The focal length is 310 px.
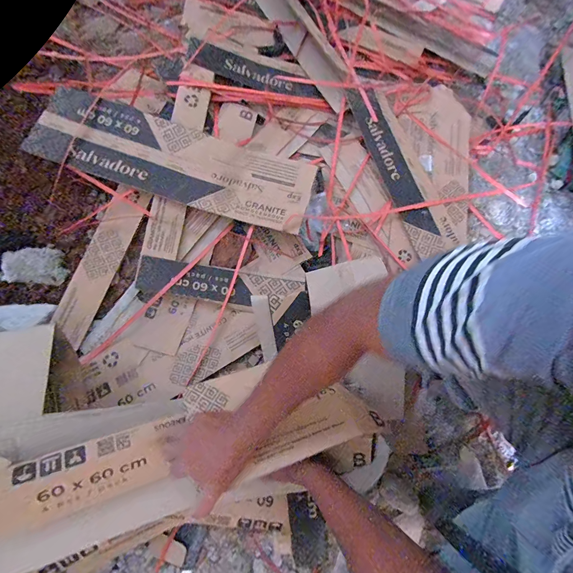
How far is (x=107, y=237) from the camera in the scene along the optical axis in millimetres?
663

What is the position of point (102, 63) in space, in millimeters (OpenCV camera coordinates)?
(-451, -547, 754)

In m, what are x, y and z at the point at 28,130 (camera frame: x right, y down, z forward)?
(-0.532, -0.321, 0.633)

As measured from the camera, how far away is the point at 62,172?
653 mm

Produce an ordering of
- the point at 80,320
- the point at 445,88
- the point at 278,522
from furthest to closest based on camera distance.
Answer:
the point at 445,88, the point at 80,320, the point at 278,522

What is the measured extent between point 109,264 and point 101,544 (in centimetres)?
50.2

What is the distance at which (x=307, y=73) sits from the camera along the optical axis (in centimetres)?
77.7

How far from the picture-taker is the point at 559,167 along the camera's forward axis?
74.3cm

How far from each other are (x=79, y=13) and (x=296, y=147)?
2.254ft

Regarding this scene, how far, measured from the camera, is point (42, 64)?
696mm

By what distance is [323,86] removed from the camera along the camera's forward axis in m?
0.74

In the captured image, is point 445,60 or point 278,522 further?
point 445,60

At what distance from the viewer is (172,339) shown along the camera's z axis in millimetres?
648

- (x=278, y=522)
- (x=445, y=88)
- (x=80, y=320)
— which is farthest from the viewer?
(x=445, y=88)

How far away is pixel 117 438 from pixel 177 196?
471mm

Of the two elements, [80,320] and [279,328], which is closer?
[279,328]

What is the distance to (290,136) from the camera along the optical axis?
752 millimetres

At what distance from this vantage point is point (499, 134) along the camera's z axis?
0.76 meters

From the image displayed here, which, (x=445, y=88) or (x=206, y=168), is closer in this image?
(x=206, y=168)

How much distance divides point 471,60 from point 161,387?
109.7 cm

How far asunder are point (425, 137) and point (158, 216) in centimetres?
63.1

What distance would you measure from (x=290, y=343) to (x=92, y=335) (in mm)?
422

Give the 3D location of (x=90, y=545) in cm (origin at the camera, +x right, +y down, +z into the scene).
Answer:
(-30.5, 40.3, 47.8)
